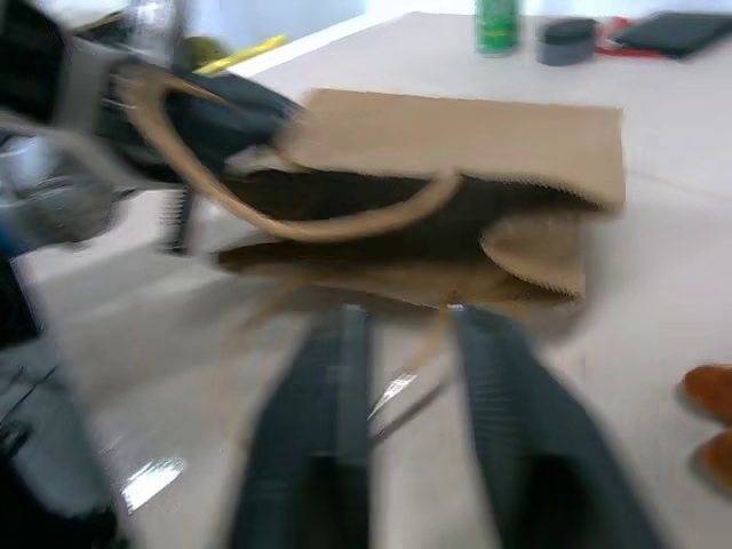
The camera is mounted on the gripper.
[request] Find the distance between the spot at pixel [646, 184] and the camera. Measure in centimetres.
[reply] I'd estimate 30.9 centimetres.
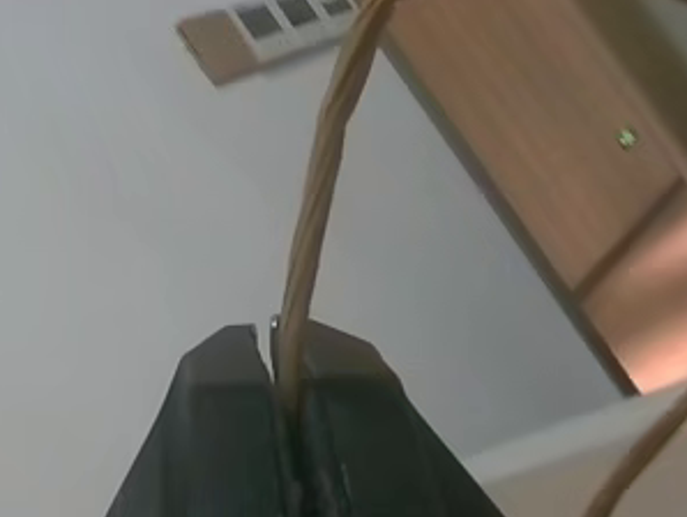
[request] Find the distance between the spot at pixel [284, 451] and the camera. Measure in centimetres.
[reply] I'd estimate 7.1 centimetres.
